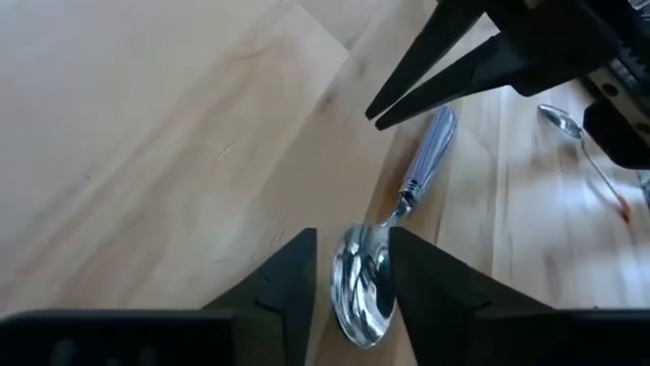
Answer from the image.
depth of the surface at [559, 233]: 0.22 metres.
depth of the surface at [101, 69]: 0.11 metres.
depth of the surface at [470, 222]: 0.18 metres.
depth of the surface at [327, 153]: 0.14 metres.
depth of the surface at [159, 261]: 0.10 metres.
